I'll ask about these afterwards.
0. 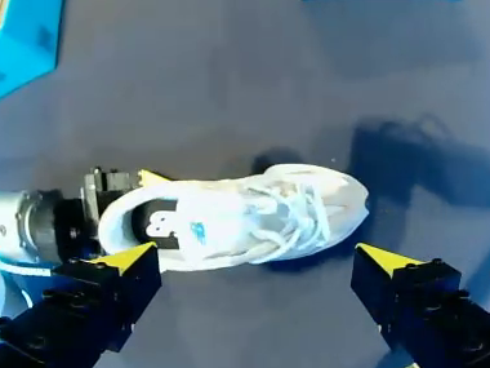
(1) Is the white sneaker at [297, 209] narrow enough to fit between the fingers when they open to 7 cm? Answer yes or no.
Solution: No.
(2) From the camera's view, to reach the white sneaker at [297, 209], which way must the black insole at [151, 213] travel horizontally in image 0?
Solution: Right.
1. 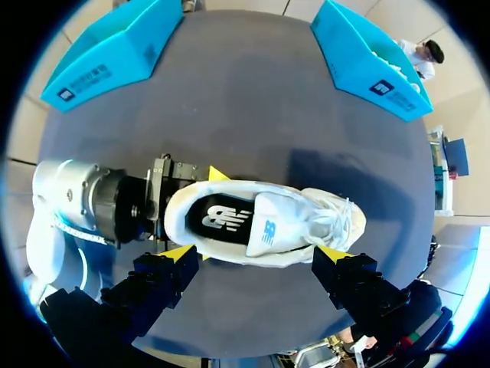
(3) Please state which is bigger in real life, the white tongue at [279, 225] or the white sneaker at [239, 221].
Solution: The white sneaker.
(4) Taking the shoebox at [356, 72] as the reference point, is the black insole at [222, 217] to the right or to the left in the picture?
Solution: Left.
